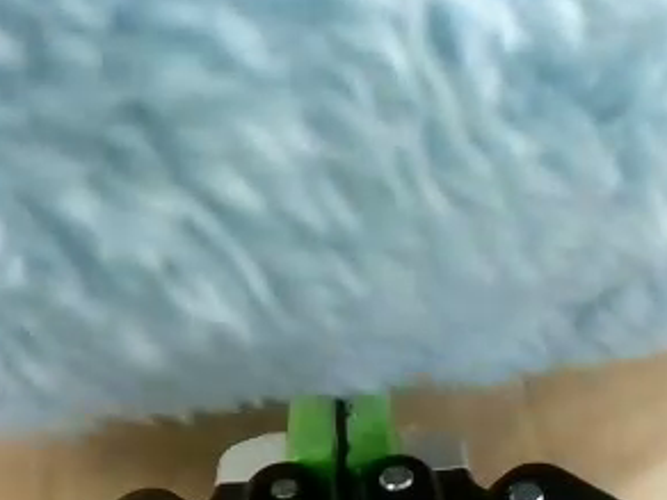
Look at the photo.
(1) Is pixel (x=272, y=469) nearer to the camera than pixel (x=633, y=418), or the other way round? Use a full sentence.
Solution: Pixel (x=633, y=418) and pixel (x=272, y=469) differ in depth, and the closer of them is pixel (x=272, y=469).
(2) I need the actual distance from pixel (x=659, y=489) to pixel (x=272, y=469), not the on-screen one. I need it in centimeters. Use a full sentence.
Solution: As the crow flies, pixel (x=659, y=489) to pixel (x=272, y=469) is 9 centimetres.
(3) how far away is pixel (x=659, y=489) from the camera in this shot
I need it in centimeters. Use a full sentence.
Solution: The picture puts pixel (x=659, y=489) at a depth of 16 centimetres.
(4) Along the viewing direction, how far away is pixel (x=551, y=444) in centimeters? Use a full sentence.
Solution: The camera depth at pixel (x=551, y=444) is 17 centimetres.
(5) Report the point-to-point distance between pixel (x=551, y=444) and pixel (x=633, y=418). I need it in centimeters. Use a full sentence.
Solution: The straight-line distance between pixel (x=551, y=444) and pixel (x=633, y=418) is 2 centimetres.
